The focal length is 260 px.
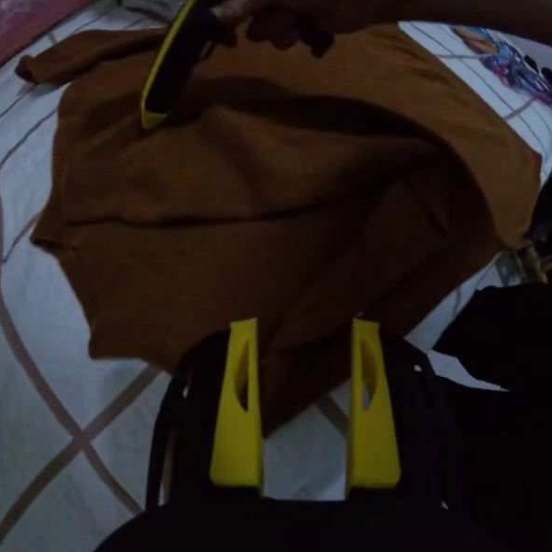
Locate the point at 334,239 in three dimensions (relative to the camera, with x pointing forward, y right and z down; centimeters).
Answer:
(20.0, 4.5, -2.8)

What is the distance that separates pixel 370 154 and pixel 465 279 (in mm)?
138

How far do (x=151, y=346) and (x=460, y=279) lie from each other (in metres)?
0.261

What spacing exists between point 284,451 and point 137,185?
0.238 m

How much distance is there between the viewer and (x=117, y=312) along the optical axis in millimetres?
174

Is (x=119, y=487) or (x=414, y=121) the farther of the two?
(x=414, y=121)

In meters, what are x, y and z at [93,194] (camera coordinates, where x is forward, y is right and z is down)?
(0.192, -0.155, -0.076)

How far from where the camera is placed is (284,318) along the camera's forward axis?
18.3 centimetres

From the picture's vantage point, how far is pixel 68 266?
0.179 m

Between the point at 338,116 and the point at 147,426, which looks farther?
the point at 338,116

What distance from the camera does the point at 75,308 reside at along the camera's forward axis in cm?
17.6

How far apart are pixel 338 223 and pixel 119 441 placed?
0.792ft

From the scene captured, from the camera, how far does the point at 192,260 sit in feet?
0.611

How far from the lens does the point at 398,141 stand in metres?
0.206

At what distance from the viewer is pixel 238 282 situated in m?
0.185

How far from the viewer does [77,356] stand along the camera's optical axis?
16.6 centimetres

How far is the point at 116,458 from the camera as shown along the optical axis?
14.8 cm

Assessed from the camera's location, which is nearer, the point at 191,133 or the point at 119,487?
the point at 119,487

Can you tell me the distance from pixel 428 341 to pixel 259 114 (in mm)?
255

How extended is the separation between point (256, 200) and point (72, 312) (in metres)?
0.171

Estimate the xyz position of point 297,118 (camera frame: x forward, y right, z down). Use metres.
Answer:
(0.221, 0.017, -0.145)
